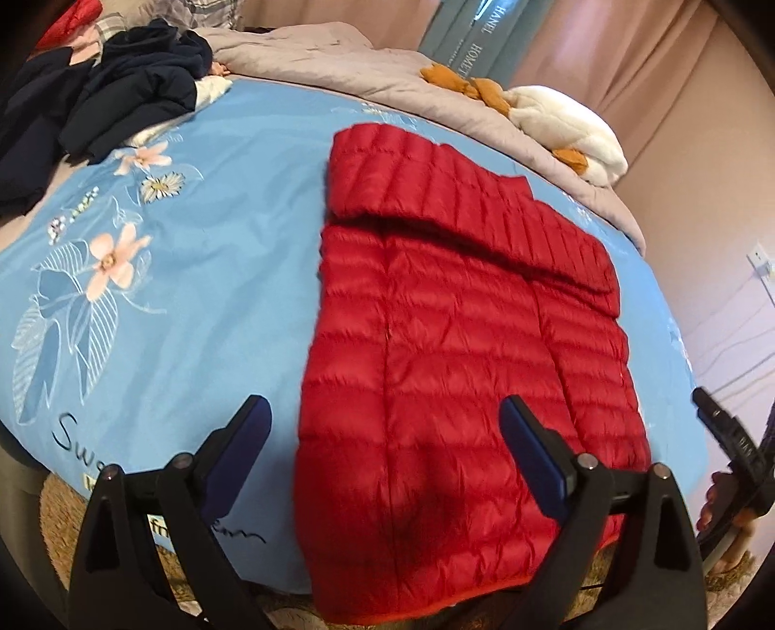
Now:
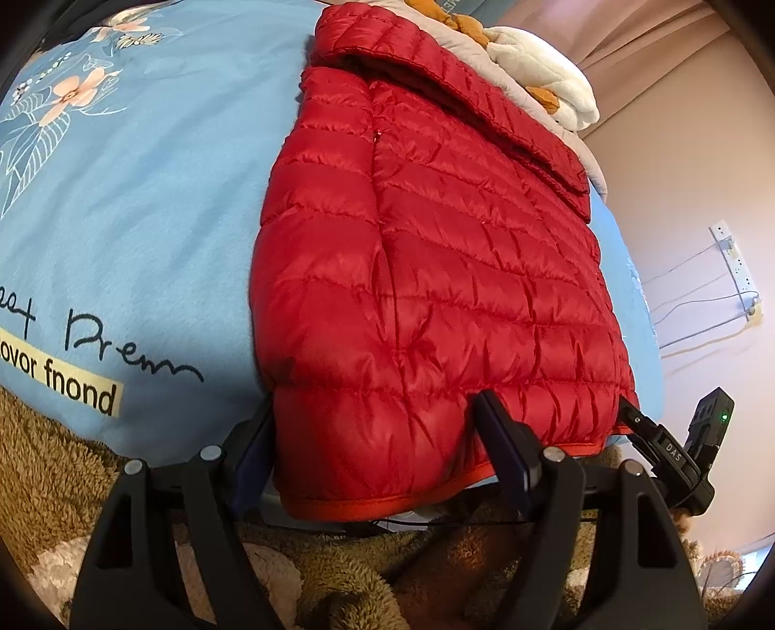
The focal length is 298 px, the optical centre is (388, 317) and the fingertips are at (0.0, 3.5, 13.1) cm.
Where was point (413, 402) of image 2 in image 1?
[401, 573]
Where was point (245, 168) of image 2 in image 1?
[279, 384]
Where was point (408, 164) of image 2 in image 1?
[417, 358]
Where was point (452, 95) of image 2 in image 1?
[466, 238]
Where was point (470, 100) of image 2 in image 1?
[485, 240]
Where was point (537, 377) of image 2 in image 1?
[517, 532]
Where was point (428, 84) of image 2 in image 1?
[442, 230]
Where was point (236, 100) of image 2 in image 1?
[259, 295]
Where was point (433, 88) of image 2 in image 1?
[447, 232]
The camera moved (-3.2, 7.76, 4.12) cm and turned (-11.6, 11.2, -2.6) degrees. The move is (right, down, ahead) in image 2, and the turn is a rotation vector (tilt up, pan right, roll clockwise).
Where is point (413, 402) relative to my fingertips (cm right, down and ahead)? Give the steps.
Match in image 1: (401, 573)
Lens distortion: too large to triangulate
Depth: about 9.4 cm
Right of the camera = (x - centre x) * depth / focal length = (413 - 388) * 9.4 / 298 = 0.8 cm
Down from the camera = (y - centre y) * depth / focal length = (402 - 317) * 9.4 / 298 = 2.7 cm
From the fingertips = (right, down, depth) - fingertips = (0.8, 2.7, 9.4) - (0.0, 3.5, 13.1) = (0.8, -0.8, -3.7) cm
Between the fingers? maybe
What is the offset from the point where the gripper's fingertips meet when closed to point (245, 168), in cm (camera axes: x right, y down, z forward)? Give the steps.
Match in image 1: (279, 384)
Lens distortion: too large to triangulate
Depth: about 12.3 cm
Right of the camera: about -7.1 cm
Down from the camera: about -7.4 cm
From the fingertips = (right, down, depth) - fingertips = (-7.1, -7.4, 12.3) - (0.0, 3.5, 13.1) = (-7.1, -10.9, -0.8) cm
Between the fingers? no
